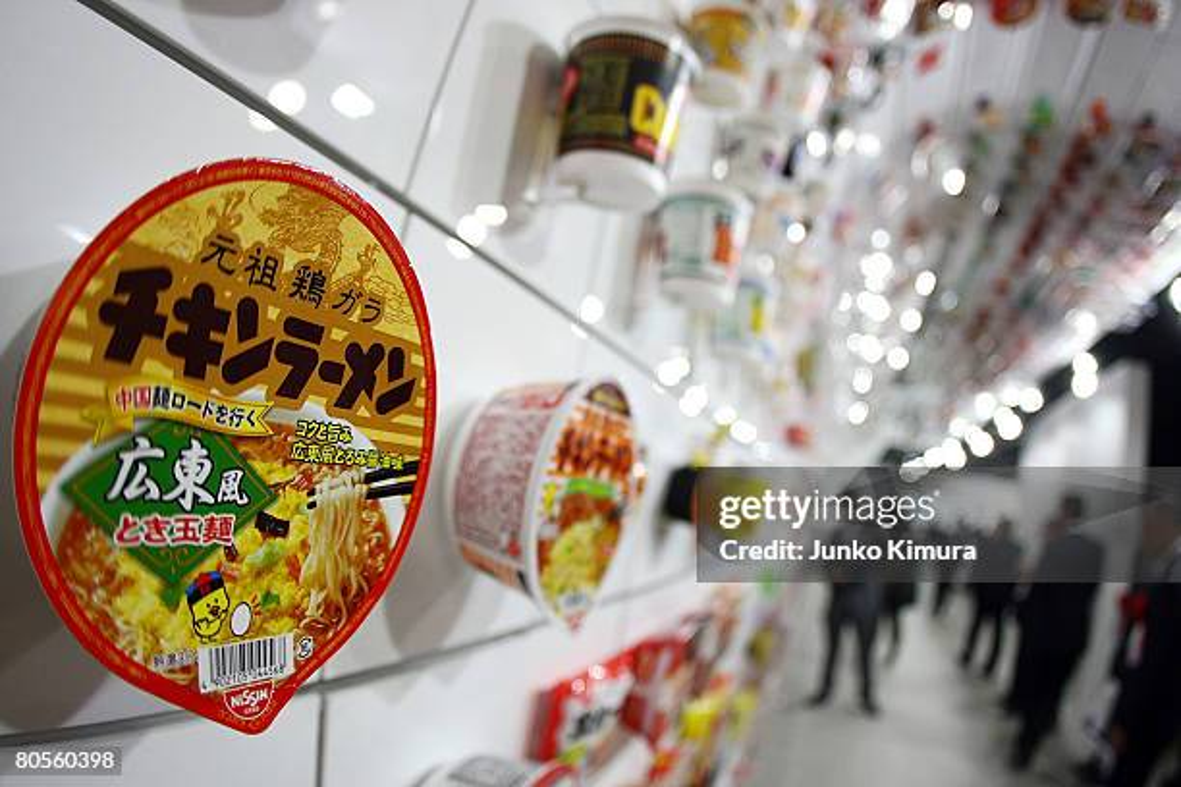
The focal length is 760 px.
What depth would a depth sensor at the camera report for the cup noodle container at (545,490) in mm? 348mm.
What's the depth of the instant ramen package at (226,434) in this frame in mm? 228mm.
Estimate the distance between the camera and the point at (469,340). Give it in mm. 393mm.
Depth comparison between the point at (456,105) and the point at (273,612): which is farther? The point at (456,105).
